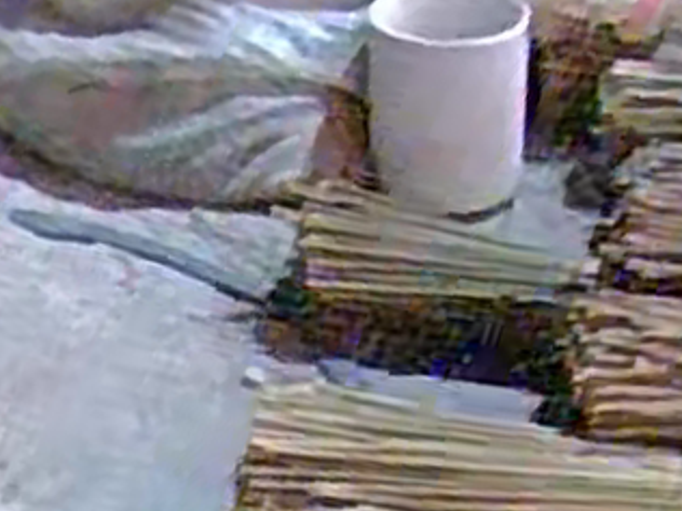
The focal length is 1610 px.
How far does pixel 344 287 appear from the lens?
2.457 ft

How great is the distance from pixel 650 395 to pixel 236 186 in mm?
325

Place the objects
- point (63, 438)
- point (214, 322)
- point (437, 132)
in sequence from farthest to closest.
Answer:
point (437, 132)
point (214, 322)
point (63, 438)

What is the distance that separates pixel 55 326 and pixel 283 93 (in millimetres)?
179

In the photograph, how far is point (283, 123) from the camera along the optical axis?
830mm

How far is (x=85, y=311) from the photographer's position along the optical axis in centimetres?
75.7

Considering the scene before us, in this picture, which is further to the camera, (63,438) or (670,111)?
(670,111)

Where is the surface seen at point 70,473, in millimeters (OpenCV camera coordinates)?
(-106, 85, 628)

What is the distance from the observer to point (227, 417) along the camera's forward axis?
675mm

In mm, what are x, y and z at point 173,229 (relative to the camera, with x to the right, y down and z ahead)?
(-86, -13, 824)

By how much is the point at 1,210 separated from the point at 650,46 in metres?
0.363

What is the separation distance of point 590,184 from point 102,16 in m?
0.275

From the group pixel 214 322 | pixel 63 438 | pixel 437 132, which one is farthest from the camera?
pixel 437 132

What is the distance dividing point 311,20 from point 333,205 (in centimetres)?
12.1

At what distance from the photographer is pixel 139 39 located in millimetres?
850

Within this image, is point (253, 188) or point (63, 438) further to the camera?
point (253, 188)

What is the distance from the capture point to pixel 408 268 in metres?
0.737

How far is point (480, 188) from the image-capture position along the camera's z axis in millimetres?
831

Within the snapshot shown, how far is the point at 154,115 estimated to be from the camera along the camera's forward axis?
2.804 ft

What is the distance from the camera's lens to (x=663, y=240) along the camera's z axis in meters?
0.638

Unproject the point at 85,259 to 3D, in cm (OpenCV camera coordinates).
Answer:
(-12.7, 0.2, 79.5)

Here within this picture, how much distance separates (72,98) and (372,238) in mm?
223

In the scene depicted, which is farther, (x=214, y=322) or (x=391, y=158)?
(x=391, y=158)
